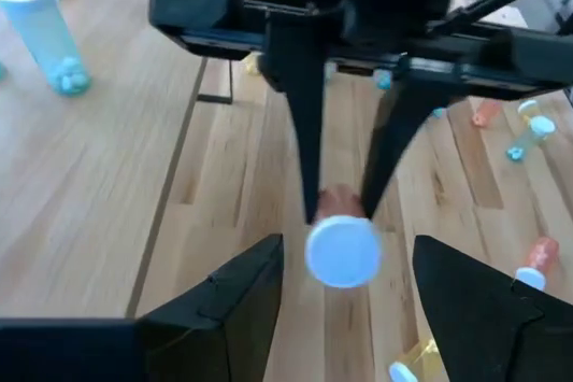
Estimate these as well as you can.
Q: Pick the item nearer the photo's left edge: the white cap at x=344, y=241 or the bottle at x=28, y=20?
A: The bottle.
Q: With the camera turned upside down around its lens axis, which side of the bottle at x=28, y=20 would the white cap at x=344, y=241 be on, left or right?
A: Left.
